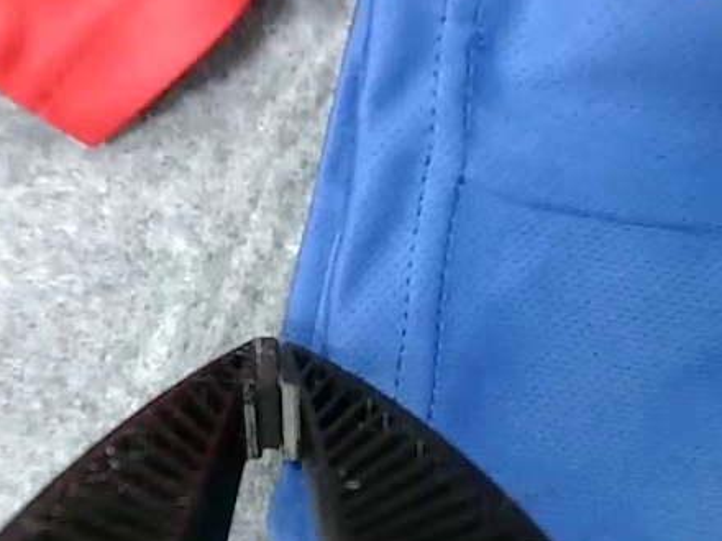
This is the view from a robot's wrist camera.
Please report the distance between the lens and the surface at (x=82, y=241).
a) 13 centimetres
b) 7 centimetres
c) 2 centimetres
d) 4 centimetres
a) 13 centimetres
Could you tell me how far apart the surface at (x=565, y=30) and the surface at (x=82, y=241) really are?
a) 27 centimetres
b) 15 centimetres
c) 9 centimetres
c) 9 centimetres
Depth estimate for the surface at (x=28, y=282), please.
a) 13 centimetres
b) 27 centimetres
a) 13 centimetres
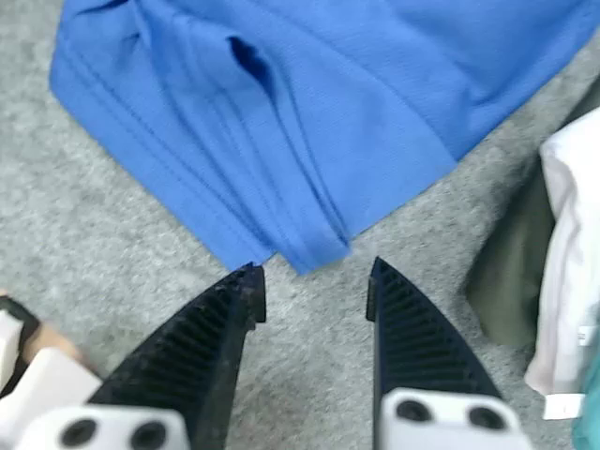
Please report the distance between the lens and the surface at (x=30, y=32).
a) 9 centimetres
b) 14 centimetres
b) 14 centimetres
Could you tell me how far apart the surface at (x=367, y=326) and the surface at (x=87, y=220) really are?
a) 6 centimetres
b) 56 centimetres
c) 27 centimetres
d) 13 centimetres
d) 13 centimetres
Depth estimate for the surface at (x=33, y=394), please.
a) 14 centimetres
b) 24 centimetres
c) 43 centimetres
a) 14 centimetres
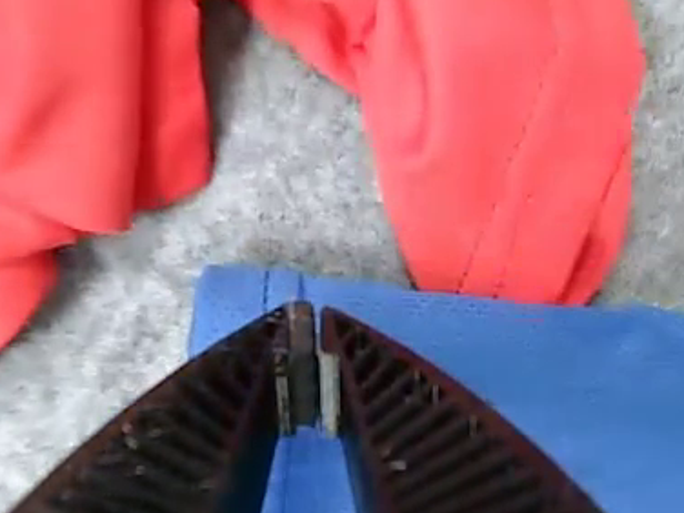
Please report the distance between the lens and the surface at (x=22, y=73).
a) 4 centimetres
b) 2 centimetres
c) 6 centimetres
d) 11 centimetres
d) 11 centimetres
Could you tell me how far apart the surface at (x=479, y=193) and the surface at (x=590, y=64) really are?
a) 3 centimetres
b) 8 centimetres
c) 5 centimetres
a) 3 centimetres
Depth estimate for the surface at (x=484, y=190), please.
a) 6 centimetres
b) 3 centimetres
c) 13 centimetres
d) 28 centimetres
c) 13 centimetres
